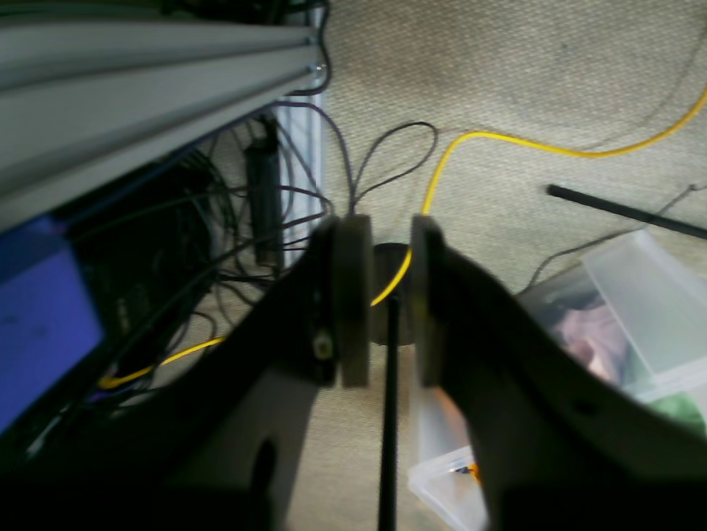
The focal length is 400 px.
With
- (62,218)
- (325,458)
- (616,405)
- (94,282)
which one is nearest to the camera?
(616,405)

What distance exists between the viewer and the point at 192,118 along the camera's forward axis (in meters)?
0.260

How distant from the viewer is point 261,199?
2.188ft

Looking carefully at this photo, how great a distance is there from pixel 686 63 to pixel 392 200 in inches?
18.41

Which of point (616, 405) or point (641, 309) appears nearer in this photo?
point (616, 405)

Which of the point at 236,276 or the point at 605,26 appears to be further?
the point at 236,276

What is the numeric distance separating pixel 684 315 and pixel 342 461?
87.2cm

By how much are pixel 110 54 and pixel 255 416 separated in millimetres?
196

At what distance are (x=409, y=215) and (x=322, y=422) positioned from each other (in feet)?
1.943

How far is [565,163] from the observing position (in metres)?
0.617

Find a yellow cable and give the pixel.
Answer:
[578, 151]

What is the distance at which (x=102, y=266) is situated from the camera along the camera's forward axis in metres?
0.485

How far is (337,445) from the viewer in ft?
3.441

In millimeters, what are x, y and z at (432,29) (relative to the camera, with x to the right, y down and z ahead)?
(112, -332, 559)

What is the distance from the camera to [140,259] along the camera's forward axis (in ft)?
1.822

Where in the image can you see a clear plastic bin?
(682, 346)

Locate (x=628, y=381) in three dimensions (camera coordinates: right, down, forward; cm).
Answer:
(36.3, 15.3, 50.2)

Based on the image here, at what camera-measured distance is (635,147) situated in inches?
23.15

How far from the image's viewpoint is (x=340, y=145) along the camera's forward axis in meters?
0.655
